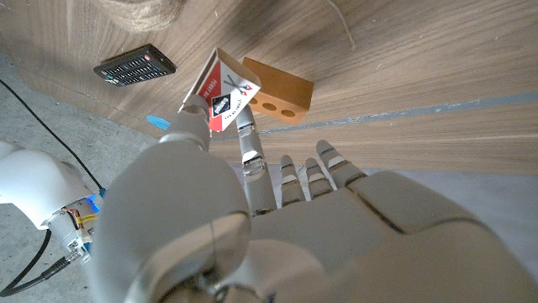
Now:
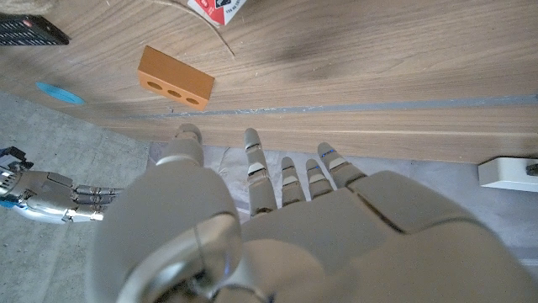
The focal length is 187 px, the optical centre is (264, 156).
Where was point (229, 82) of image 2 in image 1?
[331, 86]
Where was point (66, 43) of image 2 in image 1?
[174, 71]
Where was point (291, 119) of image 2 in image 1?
[408, 126]
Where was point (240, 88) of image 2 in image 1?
[346, 92]
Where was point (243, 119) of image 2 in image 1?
[333, 131]
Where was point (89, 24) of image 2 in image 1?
[194, 47]
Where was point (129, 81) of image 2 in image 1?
hidden
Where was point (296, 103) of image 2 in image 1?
[429, 101]
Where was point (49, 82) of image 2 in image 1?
[155, 114]
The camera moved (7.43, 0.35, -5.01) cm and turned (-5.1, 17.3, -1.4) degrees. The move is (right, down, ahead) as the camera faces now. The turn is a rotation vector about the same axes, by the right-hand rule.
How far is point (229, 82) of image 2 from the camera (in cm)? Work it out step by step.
Same point in image 1: (331, 86)
Lens distortion: small, but non-square pixels can throw off triangulation
Depth by eye ≈ 30.9 cm
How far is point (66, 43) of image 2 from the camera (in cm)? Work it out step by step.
Same point in image 1: (174, 71)
Lens distortion: small, but non-square pixels can throw off triangulation
Depth by eye ≈ 27.7 cm
